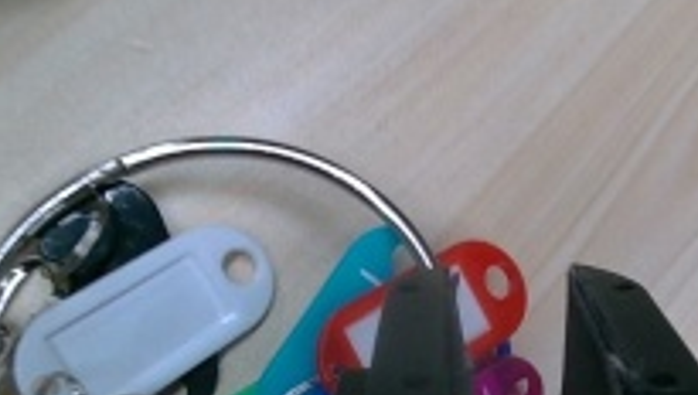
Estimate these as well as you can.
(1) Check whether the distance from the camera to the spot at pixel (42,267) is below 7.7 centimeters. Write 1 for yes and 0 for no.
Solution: 0
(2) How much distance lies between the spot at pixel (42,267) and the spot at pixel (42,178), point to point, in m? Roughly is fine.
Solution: approx. 0.02 meters
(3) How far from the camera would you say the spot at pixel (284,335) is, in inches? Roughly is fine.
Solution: approx. 6 inches
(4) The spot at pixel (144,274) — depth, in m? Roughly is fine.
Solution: approx. 0.14 meters
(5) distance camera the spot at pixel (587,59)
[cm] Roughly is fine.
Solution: approx. 18 centimeters
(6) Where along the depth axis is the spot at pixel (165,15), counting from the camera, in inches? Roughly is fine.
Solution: approx. 6 inches
